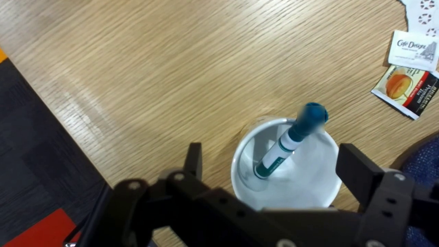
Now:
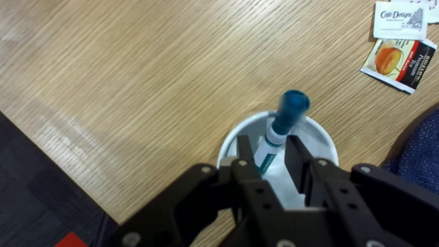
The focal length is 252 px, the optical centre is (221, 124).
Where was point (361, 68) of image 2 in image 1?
[372, 90]
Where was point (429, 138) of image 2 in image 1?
[425, 163]
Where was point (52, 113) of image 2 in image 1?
[77, 91]
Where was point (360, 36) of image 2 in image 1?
[375, 60]
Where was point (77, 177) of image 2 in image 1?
[91, 154]
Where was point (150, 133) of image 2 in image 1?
[166, 123]
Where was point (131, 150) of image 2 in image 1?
[147, 136]
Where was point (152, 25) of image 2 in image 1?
[183, 22]
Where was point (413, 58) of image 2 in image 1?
[421, 87]
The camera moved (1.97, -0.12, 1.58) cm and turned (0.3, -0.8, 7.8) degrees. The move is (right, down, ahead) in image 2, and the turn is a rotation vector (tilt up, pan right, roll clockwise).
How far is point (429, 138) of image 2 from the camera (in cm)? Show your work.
In image 1: (425, 163)
Lens distortion: small
Corrected for the turn = (425, 163) rotated by (-0.3, 0.8, -7.8) degrees = (435, 136)
Disparity in x = 435 − 429 = 6 px, too small to triangulate
Estimated depth ≈ 25.9 cm
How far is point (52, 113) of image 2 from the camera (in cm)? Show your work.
In image 1: (77, 91)
Lens distortion: small
Corrected for the turn = (77, 91) rotated by (-0.3, 0.8, -7.8) degrees = (79, 112)
Disparity in x = 79 − 52 = 27 px
Pixels from centre = 79 − 221 = -142 px
Depth = (focal length × move right − pixels from centre × move ahead) / disparity = (252 × 1.97 − (-142) × 1.58) / 27 = (496.44 − (-224.36)) / 27 = 720.8 / 27 = 26.7 cm
